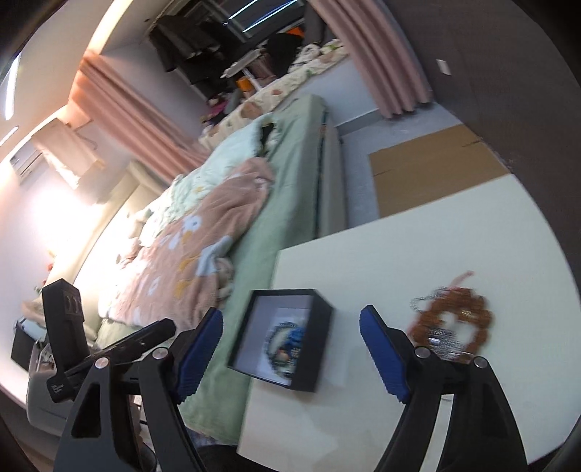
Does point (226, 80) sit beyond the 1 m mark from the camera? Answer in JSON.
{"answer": true}
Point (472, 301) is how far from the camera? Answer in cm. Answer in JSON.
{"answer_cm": 16.6}
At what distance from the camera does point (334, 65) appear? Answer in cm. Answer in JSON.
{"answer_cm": 116.4}
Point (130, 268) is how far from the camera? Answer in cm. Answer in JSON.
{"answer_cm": 125.7}
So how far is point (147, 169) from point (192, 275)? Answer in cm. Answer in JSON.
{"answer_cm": 237.3}
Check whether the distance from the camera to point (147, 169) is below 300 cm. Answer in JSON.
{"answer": true}
